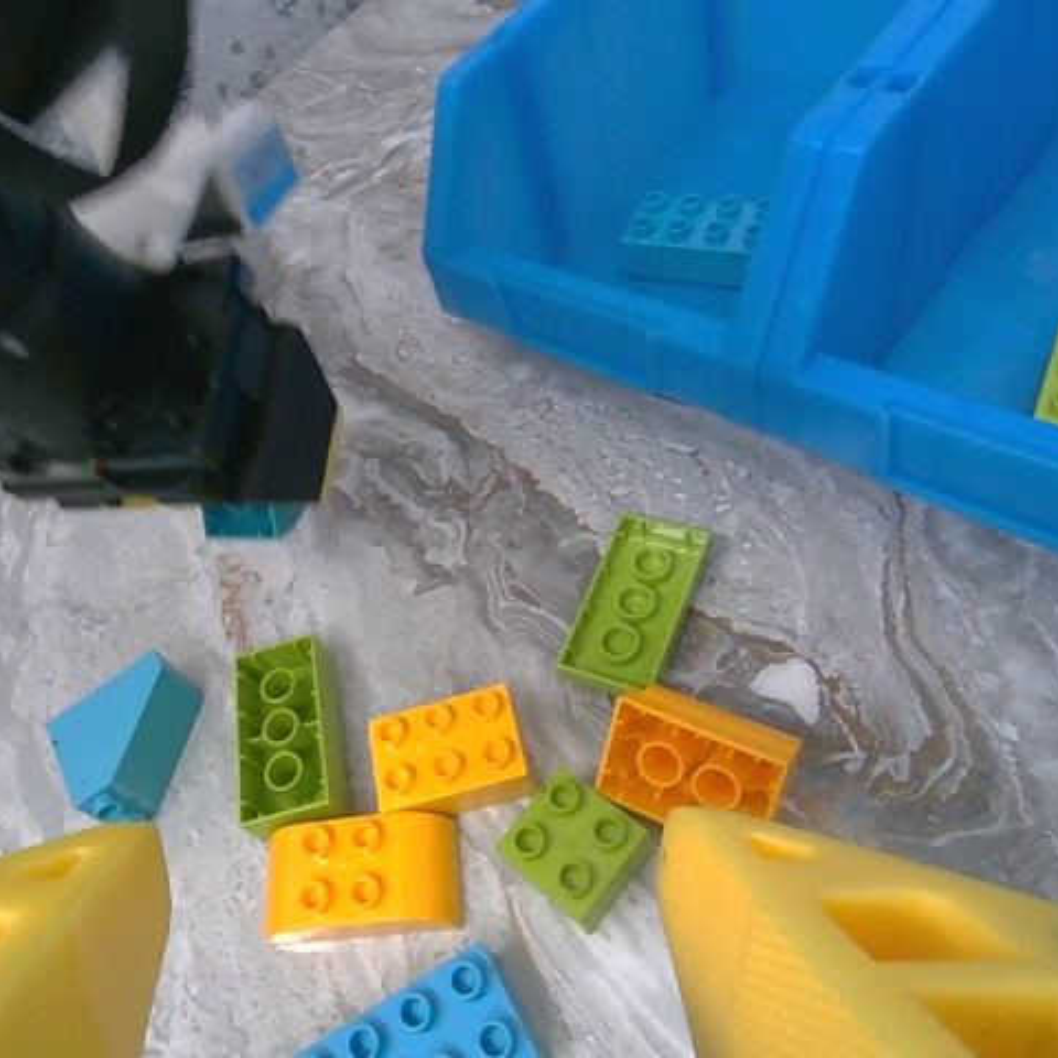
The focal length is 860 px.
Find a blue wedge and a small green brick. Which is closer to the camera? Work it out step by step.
Blue wedge: at (131, 735), depth ≈ 29.7 cm
Small green brick: at (576, 843), depth ≈ 24.3 cm
Compare the depths: 24.3 < 29.7
Answer: small green brick
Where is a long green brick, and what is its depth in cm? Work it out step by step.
Location: (285, 730)
Opposite edges: (237, 742), (343, 731)
Size in the image = √((343 − 237)² + (742 − 731)²) = 107 px
True size ≈ 3.6 cm
Depth = focal length × true size / size in the image = 860 × 3.6 / 107 = 28.9 cm
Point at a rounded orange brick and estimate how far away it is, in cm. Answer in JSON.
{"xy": [360, 871], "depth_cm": 25.8}
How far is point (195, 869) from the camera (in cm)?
29.5
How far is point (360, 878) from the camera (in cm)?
25.3
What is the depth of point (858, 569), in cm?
28.2
